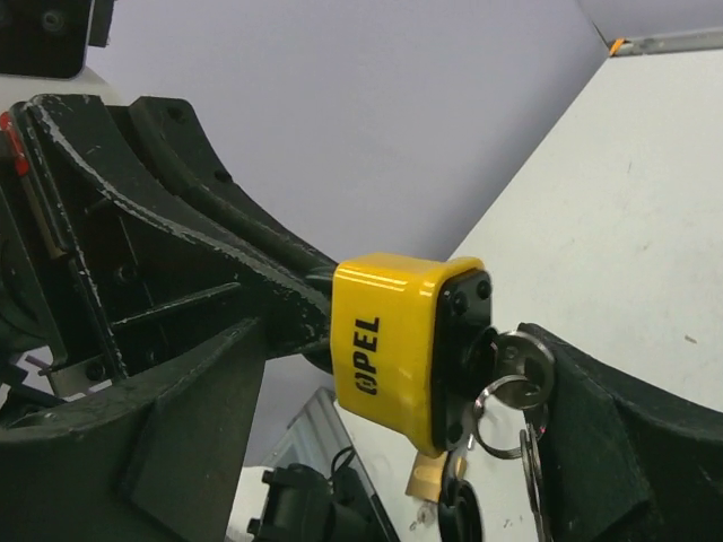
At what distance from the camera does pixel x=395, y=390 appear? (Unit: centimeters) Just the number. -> 12.7
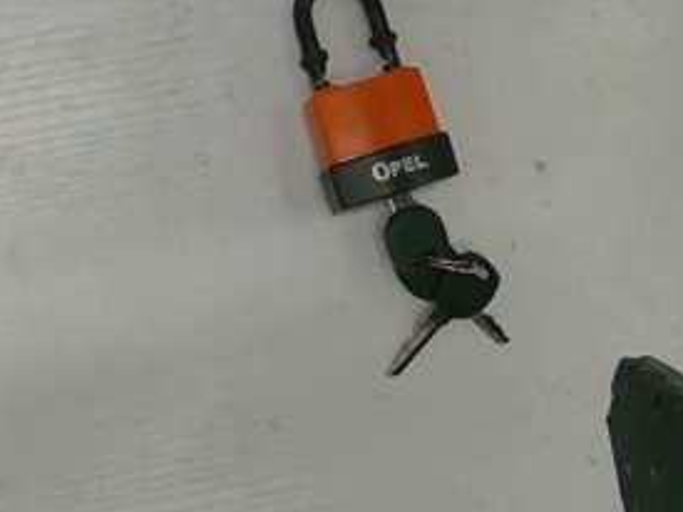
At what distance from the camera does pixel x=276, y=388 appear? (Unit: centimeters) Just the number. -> 38.4
